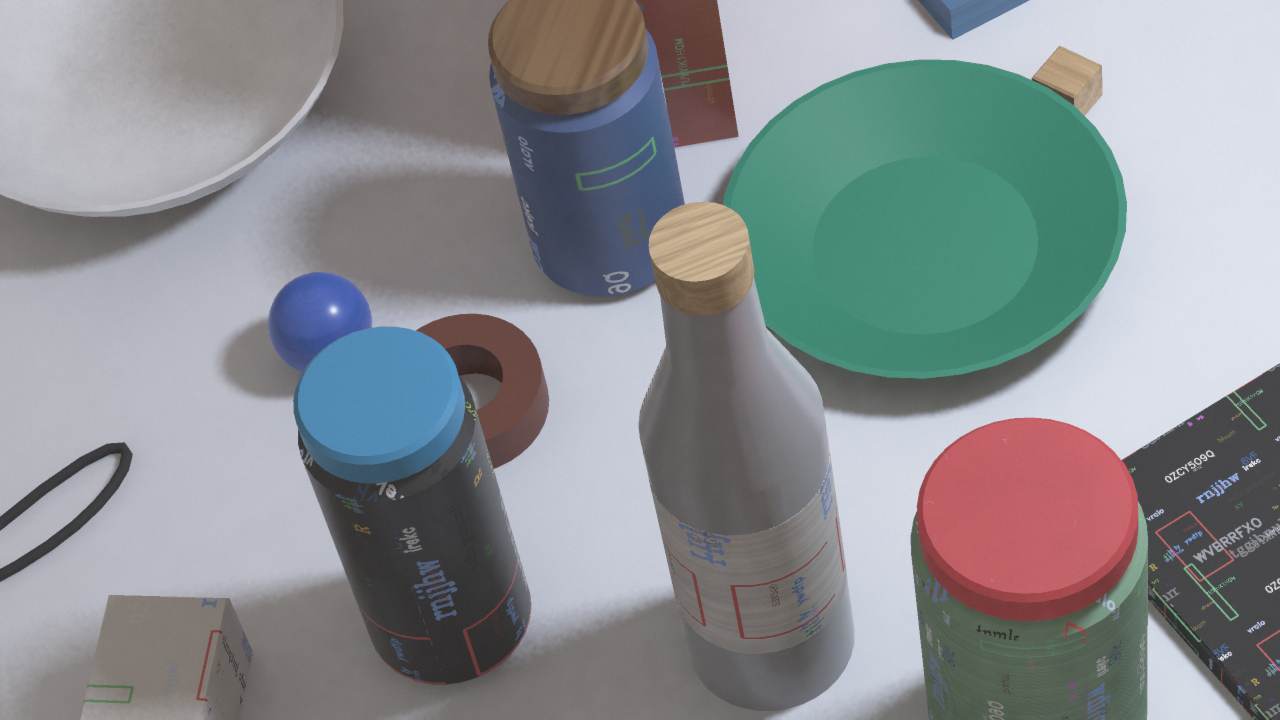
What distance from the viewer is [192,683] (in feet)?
3.609

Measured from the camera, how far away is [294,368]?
3.958ft

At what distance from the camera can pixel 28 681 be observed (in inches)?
45.50

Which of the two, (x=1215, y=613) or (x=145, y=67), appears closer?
(x=1215, y=613)

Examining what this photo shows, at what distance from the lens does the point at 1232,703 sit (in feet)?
3.569

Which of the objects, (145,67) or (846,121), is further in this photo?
(145,67)

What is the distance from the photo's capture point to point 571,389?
1202 mm

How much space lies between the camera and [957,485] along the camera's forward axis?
3.238ft

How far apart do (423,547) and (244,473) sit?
0.165 meters

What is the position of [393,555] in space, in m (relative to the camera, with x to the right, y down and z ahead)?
(-0.082, 0.065, 1.056)

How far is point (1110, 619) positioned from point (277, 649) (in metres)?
0.327

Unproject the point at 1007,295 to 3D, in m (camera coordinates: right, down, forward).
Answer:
(0.139, -0.024, 1.196)

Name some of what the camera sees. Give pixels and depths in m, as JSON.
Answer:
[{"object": "bottle", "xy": [741, 477], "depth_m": 0.994}]

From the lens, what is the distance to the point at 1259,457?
1.132 metres

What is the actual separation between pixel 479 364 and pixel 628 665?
0.475ft

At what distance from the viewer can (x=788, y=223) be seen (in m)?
1.223

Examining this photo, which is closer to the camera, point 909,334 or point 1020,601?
point 1020,601

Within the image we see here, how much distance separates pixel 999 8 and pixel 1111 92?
0.061 metres
